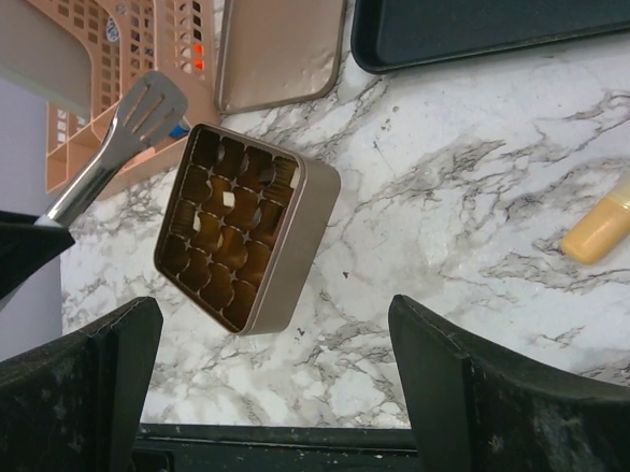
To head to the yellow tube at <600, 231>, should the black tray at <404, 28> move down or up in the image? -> down
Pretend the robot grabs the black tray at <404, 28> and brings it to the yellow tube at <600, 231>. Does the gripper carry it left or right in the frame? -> right
